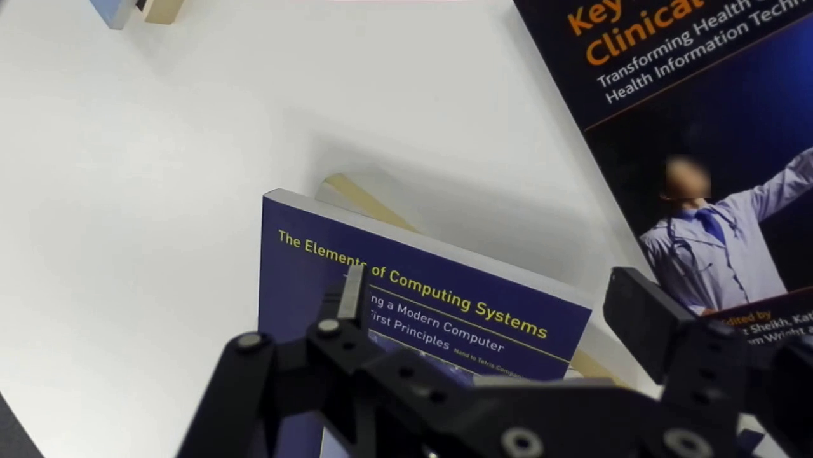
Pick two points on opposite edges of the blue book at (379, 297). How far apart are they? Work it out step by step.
Physical span: about 20.0 cm
Edge pixels: (261, 259), (570, 359)
Apparent span = sqrt((570 - 261)^2 + (359 - 259)^2) = 325 px
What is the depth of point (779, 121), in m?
0.187
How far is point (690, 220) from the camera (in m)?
0.213
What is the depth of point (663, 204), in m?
0.215
